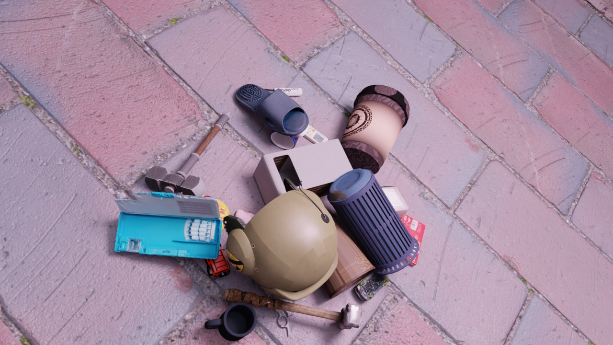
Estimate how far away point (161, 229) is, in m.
0.930
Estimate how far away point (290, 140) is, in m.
1.190
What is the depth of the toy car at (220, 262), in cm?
102.8
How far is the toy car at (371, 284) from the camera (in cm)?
113.6
